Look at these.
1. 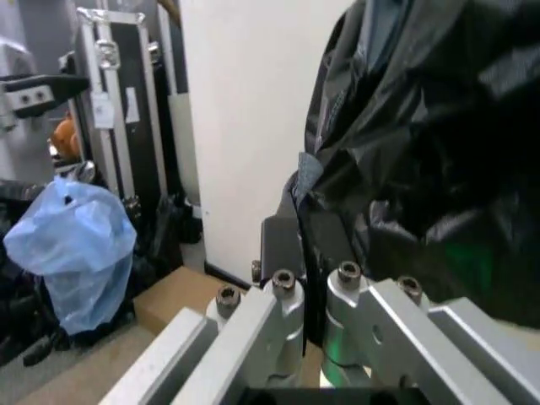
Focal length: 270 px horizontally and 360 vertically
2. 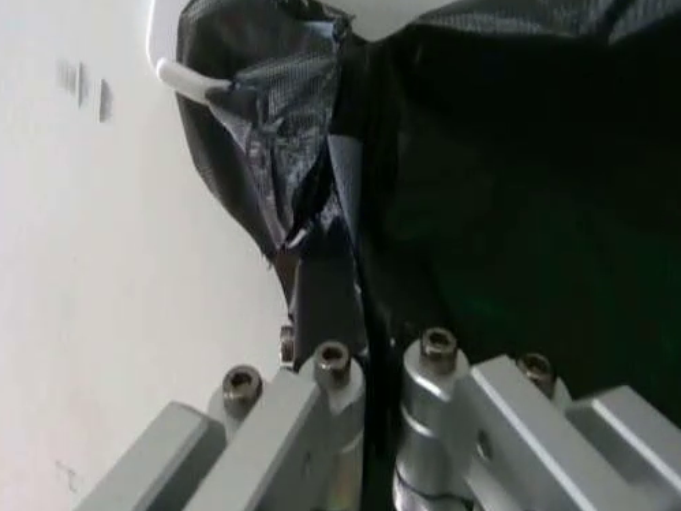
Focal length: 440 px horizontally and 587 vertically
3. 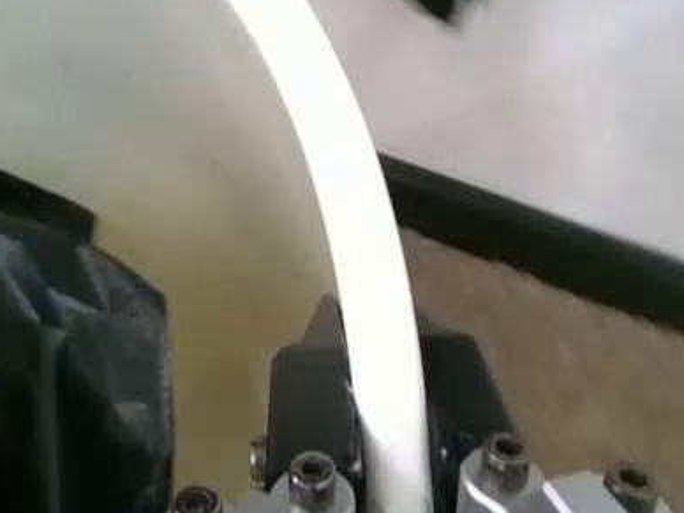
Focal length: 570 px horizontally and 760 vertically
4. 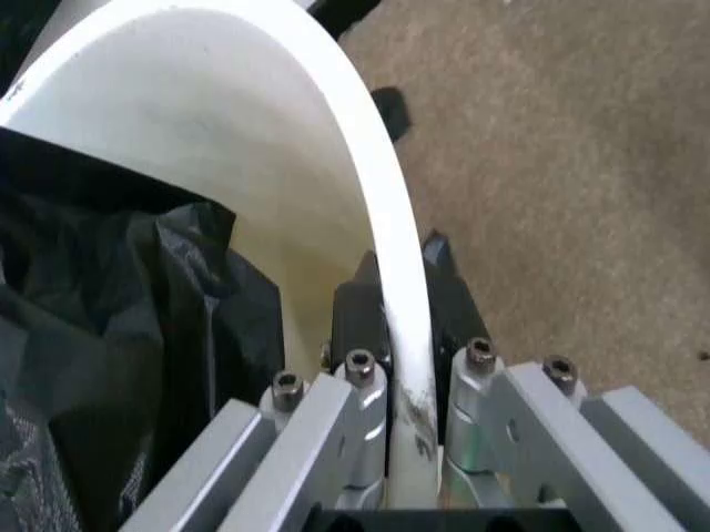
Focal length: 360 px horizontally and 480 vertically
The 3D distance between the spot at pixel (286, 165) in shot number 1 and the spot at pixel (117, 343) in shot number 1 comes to 57.5 cm.
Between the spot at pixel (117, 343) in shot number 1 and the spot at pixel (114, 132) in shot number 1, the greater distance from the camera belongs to the spot at pixel (114, 132) in shot number 1.
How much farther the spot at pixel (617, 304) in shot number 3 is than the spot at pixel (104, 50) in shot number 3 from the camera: 21.9 cm.
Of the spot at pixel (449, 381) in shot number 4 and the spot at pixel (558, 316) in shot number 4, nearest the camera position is the spot at pixel (449, 381) in shot number 4.
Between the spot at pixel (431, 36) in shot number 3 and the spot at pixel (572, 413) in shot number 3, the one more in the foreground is the spot at pixel (431, 36) in shot number 3.
